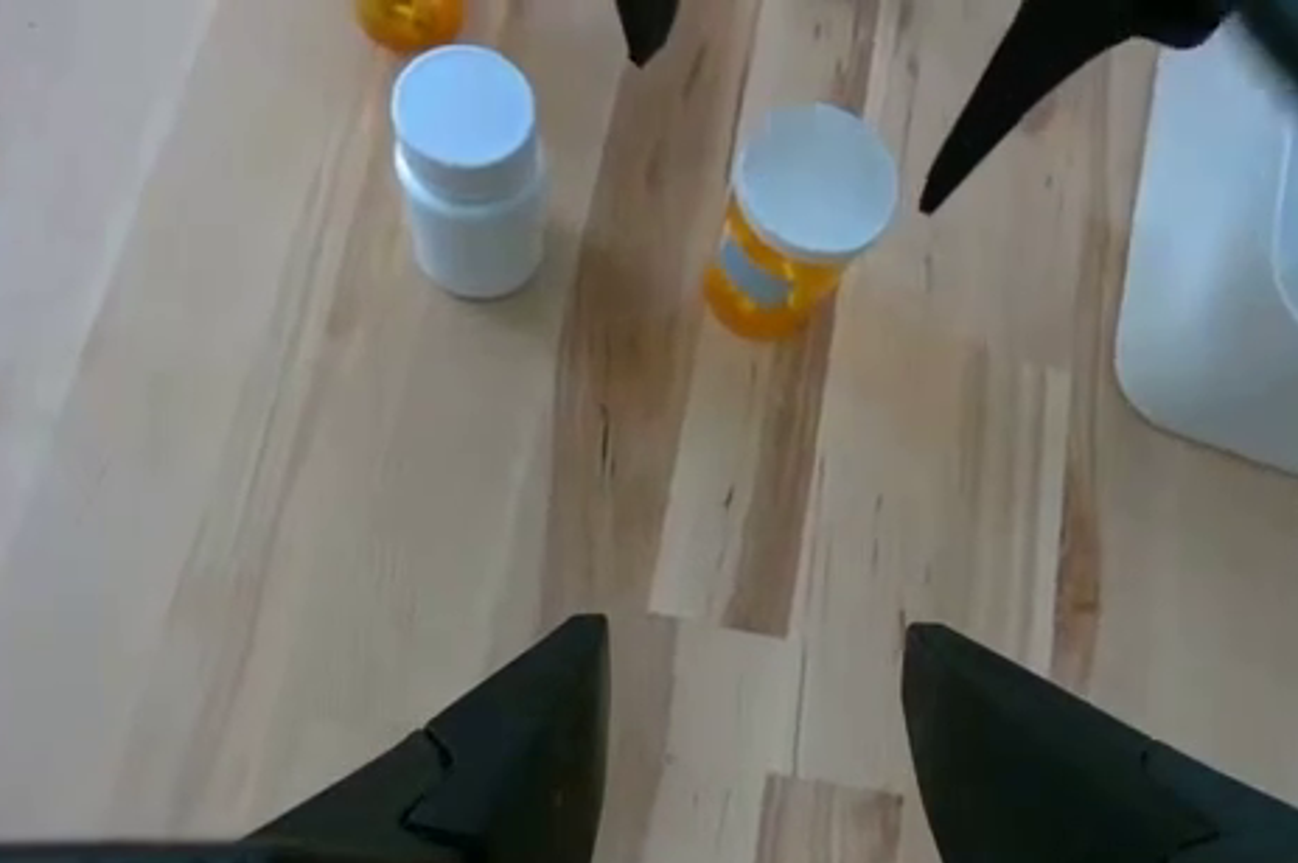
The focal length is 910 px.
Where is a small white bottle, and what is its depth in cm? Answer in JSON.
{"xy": [461, 110], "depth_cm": 22.8}
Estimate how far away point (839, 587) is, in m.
0.289
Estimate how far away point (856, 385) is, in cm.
30.6
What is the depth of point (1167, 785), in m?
0.066
